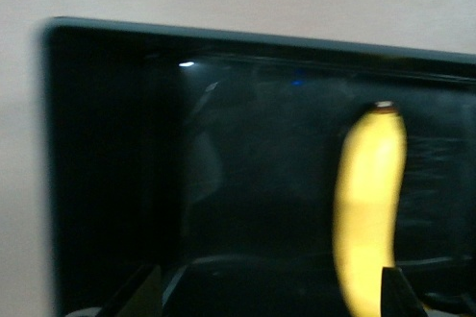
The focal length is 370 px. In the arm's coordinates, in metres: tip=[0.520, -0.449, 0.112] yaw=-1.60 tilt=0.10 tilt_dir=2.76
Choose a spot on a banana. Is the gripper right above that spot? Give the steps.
Banana: at (373, 156)
Going straight down, the gripper lands at: (285, 202)
Gap right in the picture ≈ 0.058 m
Gap up in the picture ≈ 0.042 m
Picture right, in the arm's axes = (cos(yaw), sin(yaw)) = (cos(-1.60), sin(-1.60)) = (-0.029, -1.000)
Picture up, in the arm's axes = (-sin(yaw), cos(yaw)) = (1.000, -0.029)
Move = gap right * picture right + gap up * picture up = 0.058 * (-0.029, -1.000) + 0.042 * (1.000, -0.029) = (0.040, -0.059) m
New position = tip + move = (0.520, -0.449) + (0.040, -0.059) = (0.560, -0.508) m
Length of the move = sqrt(0.040^2 + (-0.059)^2) = 0.071 m
Lined up (within 0.02 m)? 0.071 >= 0.02, so no
